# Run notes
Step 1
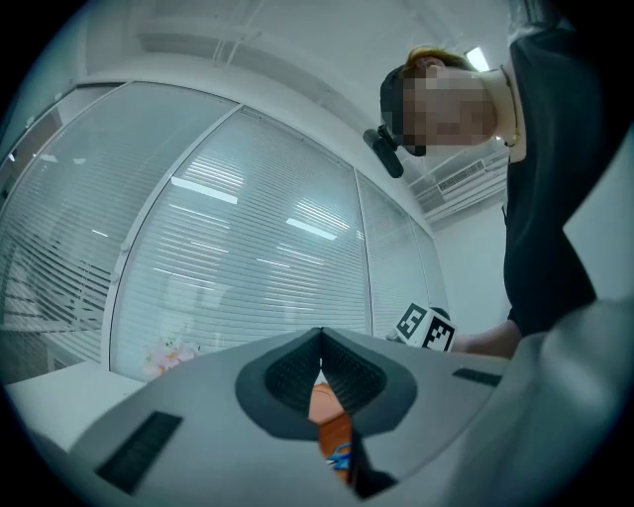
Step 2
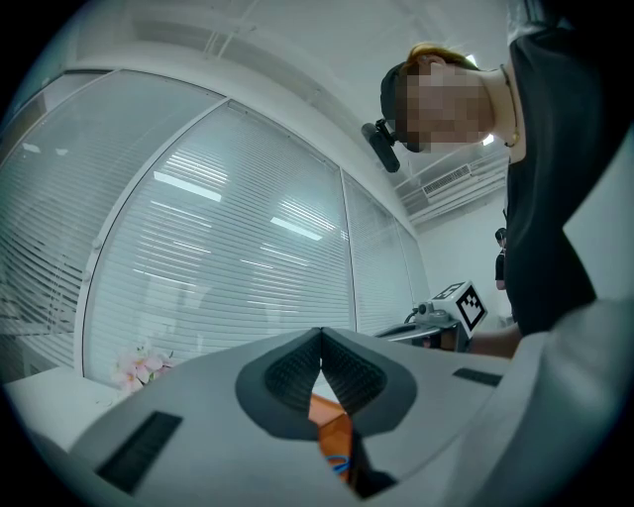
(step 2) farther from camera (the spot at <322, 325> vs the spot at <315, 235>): The spot at <315, 235>
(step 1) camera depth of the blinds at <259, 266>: 525 millimetres
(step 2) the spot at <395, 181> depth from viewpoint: 2219 millimetres
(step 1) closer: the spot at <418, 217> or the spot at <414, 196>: The spot at <418, 217>
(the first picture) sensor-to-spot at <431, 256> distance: 1733 millimetres
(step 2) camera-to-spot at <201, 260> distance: 405 millimetres
